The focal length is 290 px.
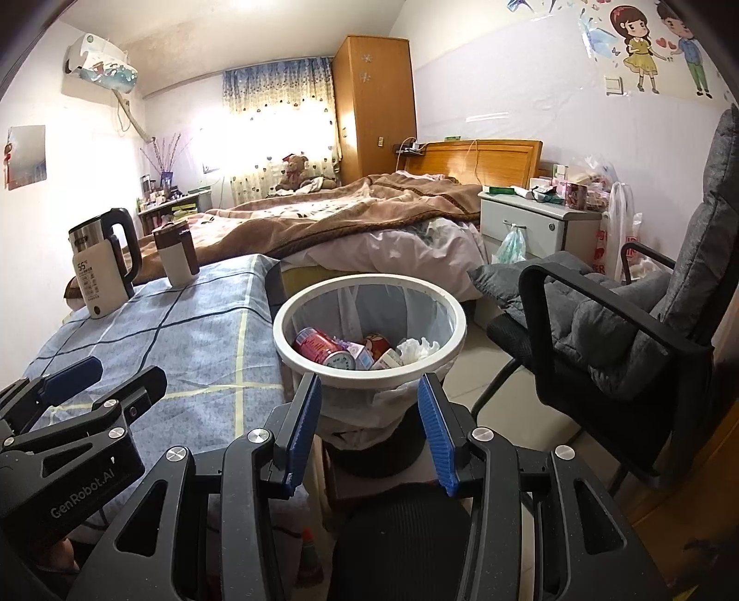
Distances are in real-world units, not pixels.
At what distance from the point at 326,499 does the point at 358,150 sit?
2.40 meters

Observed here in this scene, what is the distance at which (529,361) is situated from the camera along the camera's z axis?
0.44m

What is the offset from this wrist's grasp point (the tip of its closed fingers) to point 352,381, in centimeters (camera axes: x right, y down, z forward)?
(-1.5, 2.8, 12.9)

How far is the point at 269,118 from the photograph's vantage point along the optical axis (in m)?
2.37

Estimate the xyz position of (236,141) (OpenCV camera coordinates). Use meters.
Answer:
(-1.387, -1.788, 2.381)

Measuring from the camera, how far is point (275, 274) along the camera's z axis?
2.346ft

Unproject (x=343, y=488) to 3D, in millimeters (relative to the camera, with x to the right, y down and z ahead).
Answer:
(-40, 298, 410)

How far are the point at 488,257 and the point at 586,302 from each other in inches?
29.03

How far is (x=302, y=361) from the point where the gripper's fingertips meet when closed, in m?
0.17

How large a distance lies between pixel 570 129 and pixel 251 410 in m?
1.48

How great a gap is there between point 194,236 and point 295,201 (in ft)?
3.04

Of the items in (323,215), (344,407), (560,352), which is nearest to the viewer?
(344,407)

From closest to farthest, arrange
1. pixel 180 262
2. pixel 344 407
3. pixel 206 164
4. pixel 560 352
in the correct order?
pixel 344 407, pixel 560 352, pixel 180 262, pixel 206 164

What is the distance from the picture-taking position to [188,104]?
1979 mm

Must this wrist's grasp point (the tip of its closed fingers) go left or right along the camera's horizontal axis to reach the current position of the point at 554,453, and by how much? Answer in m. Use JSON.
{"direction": "right", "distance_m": 0.055}

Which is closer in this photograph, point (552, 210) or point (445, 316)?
point (445, 316)

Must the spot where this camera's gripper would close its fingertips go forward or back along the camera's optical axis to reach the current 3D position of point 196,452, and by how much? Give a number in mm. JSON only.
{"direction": "forward", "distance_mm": 53}

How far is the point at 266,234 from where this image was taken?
0.91 metres

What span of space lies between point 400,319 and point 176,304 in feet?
1.32

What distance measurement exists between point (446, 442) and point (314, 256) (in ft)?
2.88

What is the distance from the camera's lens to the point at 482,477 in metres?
0.06

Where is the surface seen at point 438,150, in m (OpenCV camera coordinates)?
(0.509, -1.157, 1.779)

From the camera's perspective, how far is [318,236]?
90.2 cm

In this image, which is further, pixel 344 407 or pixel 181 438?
pixel 344 407

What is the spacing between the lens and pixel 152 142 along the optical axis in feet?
6.55

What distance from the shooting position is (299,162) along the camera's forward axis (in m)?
2.62

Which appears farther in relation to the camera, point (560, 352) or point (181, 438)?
point (560, 352)
